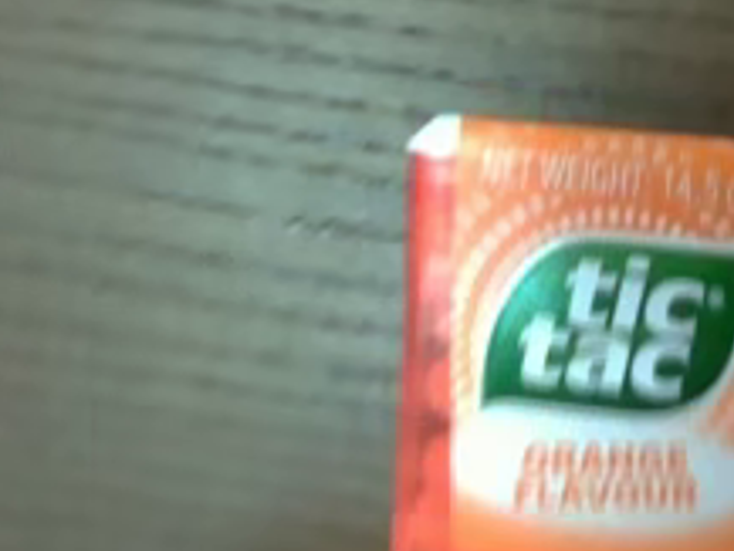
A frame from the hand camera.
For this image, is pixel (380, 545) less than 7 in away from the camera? Yes.
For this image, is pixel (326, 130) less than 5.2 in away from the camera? Yes.
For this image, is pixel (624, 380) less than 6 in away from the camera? Yes.
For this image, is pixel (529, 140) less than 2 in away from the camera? No.
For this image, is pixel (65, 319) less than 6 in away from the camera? Yes.
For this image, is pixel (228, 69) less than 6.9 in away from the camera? Yes.
